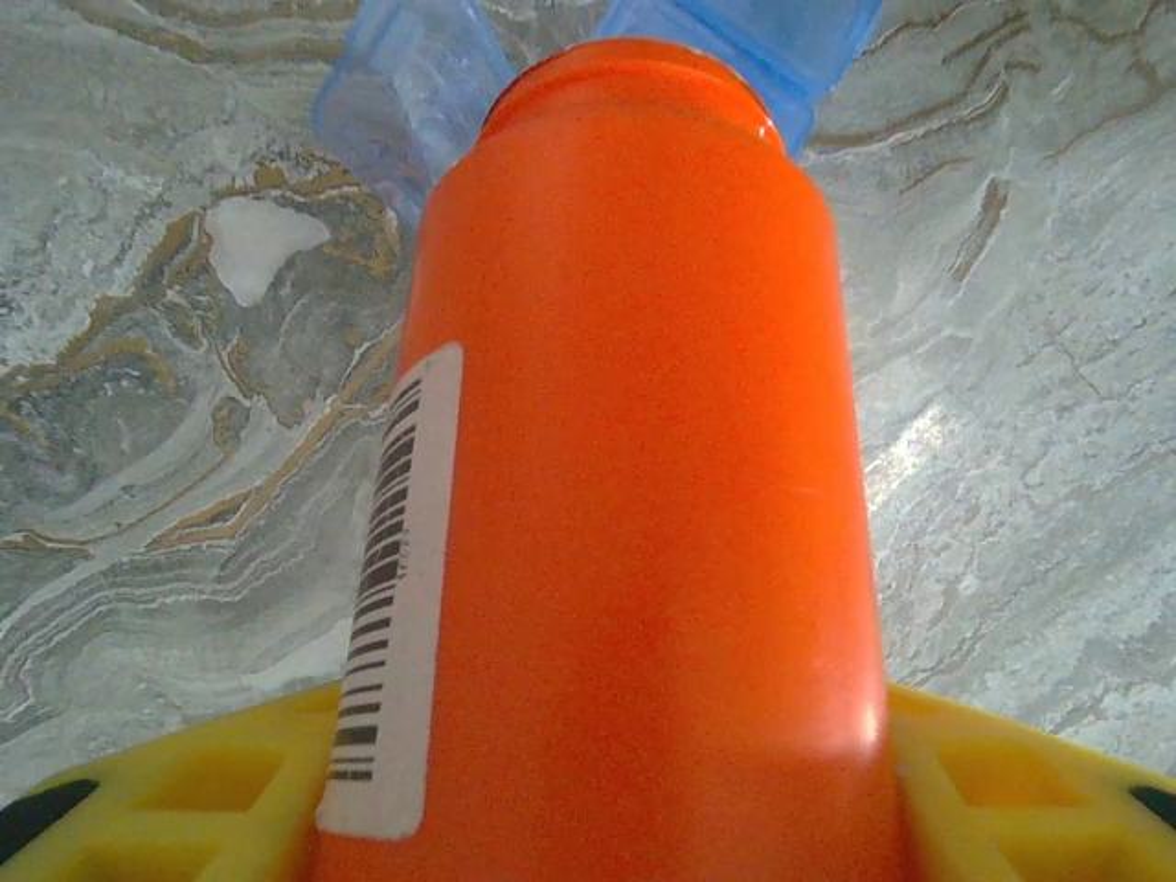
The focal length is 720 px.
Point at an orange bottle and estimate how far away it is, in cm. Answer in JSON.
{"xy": [623, 460], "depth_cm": 5.7}
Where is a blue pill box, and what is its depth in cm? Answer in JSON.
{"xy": [395, 90], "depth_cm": 13.5}
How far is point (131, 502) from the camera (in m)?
0.134
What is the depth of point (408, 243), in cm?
13.8
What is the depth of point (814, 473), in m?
0.063
